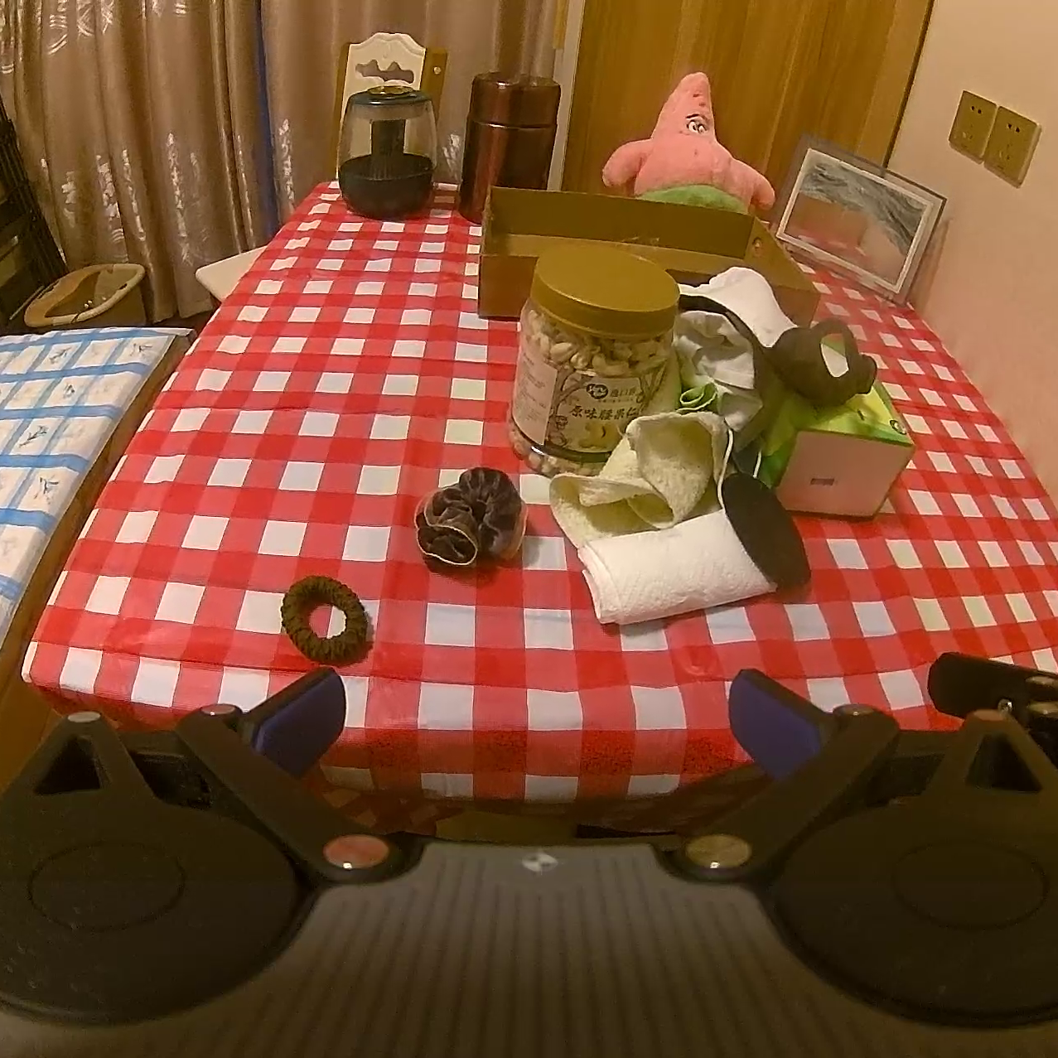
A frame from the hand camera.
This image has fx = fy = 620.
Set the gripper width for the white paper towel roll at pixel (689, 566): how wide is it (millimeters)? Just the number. 49
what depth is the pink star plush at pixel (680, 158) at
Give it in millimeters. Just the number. 646
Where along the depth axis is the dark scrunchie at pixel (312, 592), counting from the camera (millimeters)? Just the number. 326
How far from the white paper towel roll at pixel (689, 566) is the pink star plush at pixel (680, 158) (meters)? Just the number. 0.565
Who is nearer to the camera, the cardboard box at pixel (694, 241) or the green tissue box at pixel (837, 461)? green tissue box
